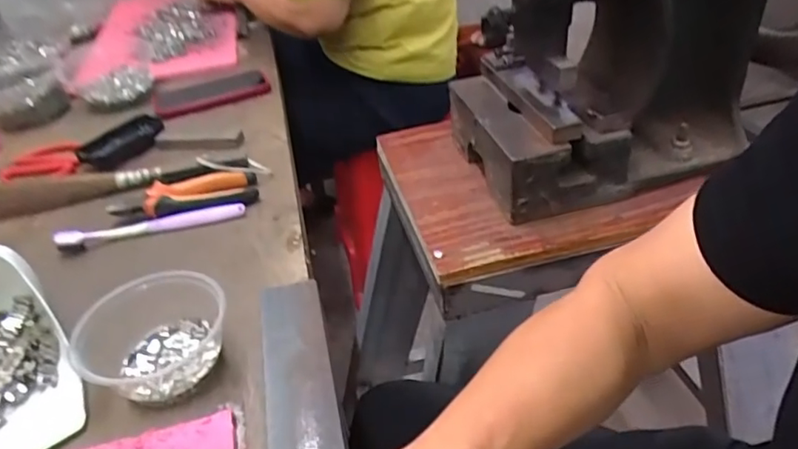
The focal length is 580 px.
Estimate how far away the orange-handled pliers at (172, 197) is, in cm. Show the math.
Opposite edges: (106, 208), (257, 188)
Real size parallel to the image plane ≈ 16.2 cm
Size in pixels = √((257 − 106)² + (208 − 188)²) = 152 px
Distance from the camera = focal length × real size ÷ size in pixels = 580 × 16.2 ÷ 152 = 61.8 cm
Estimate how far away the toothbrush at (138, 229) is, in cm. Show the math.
Opposite edges: (55, 244), (246, 212)
Real size parallel to the image plane ≈ 19.9 cm
Size in pixels = √((246 − 55)² + (244 − 212)²) = 194 px
Distance from the camera = focal length × real size ÷ size in pixels = 580 × 19.9 ÷ 194 = 59.5 cm
